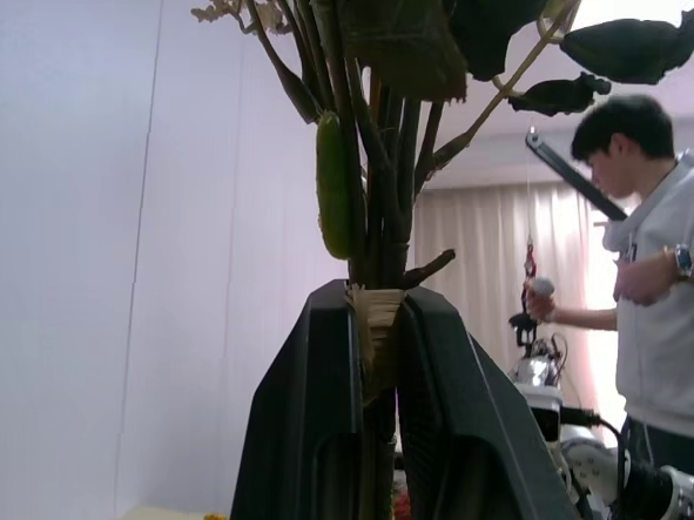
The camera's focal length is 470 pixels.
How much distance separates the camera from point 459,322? 3.1 in
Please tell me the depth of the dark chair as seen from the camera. no dark chair visible
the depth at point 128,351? 32.0 in
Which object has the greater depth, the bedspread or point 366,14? not in this picture
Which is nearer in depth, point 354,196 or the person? point 354,196
